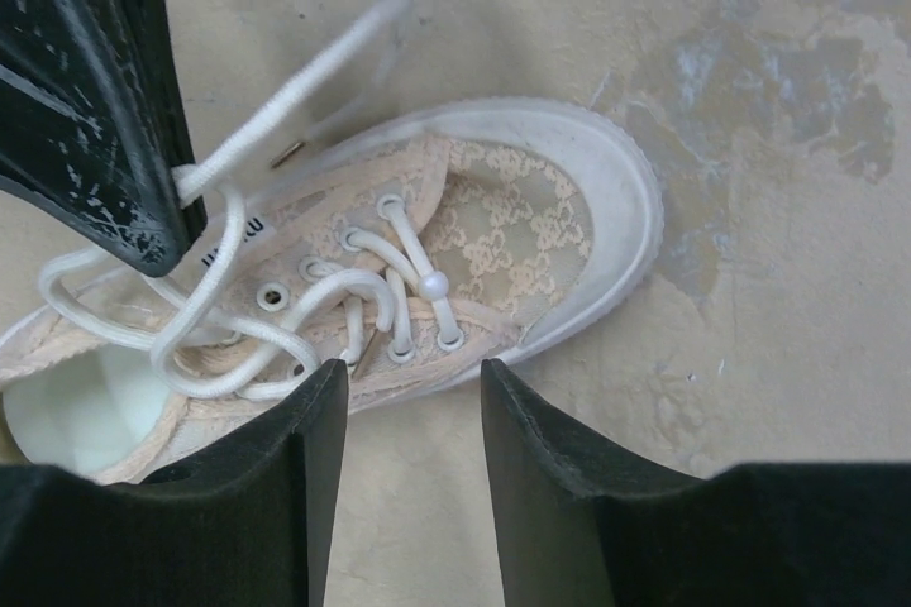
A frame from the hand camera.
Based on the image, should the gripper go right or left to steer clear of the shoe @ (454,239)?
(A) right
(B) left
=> B
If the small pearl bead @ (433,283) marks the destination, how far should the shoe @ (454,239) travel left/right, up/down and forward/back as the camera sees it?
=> left by 8 millimetres / down by 16 millimetres / back by 20 millimetres
